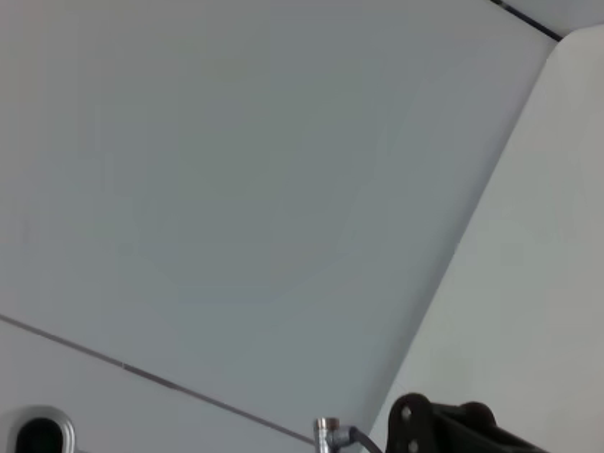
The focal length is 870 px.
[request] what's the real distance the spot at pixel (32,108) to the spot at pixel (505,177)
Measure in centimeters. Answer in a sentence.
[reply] That's roughly 38.6 centimeters.
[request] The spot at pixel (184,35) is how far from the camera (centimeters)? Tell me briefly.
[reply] Estimated at 67.6 centimeters.
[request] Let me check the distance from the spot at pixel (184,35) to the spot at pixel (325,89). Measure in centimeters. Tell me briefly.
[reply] Best guess: 12.3 centimeters.
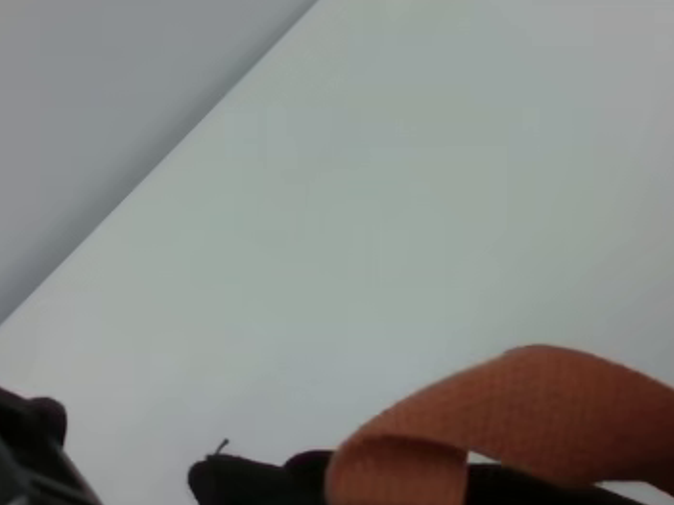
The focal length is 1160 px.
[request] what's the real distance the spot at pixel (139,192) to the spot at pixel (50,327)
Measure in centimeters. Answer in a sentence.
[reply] That's roughly 9.8 centimeters.
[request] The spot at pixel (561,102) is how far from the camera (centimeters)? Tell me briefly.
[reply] Estimated at 56.5 centimeters.
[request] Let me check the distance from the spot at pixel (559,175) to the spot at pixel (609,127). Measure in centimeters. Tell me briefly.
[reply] Best guess: 3.3 centimeters.
